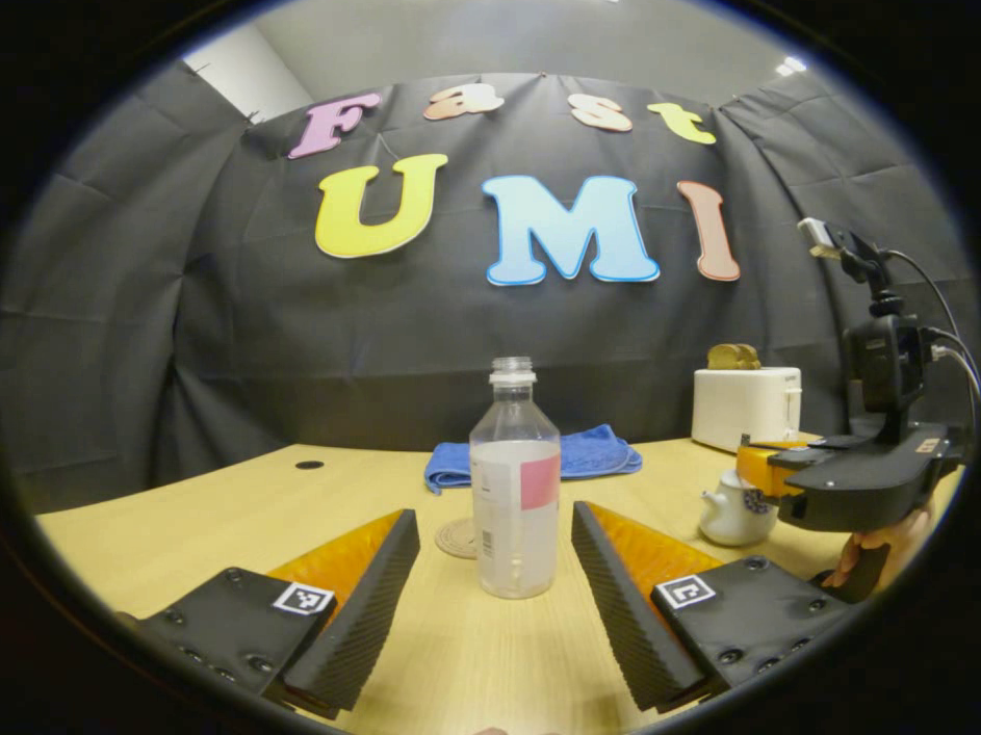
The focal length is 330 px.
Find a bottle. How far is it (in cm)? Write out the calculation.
Position in the image: (512, 440)
Edges: (471, 477), (559, 477)
Apparent size = 559 - 471 = 88 px
Real size ≈ 5.9 cm
Distance from the camera = focal length · real size / apparent size = 330 · 5.9 / 88 = 22.1 cm
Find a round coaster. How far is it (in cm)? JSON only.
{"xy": [457, 530], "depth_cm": 33.2}
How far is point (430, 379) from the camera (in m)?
0.664
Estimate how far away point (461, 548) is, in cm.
29.1
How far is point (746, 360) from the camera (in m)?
0.487
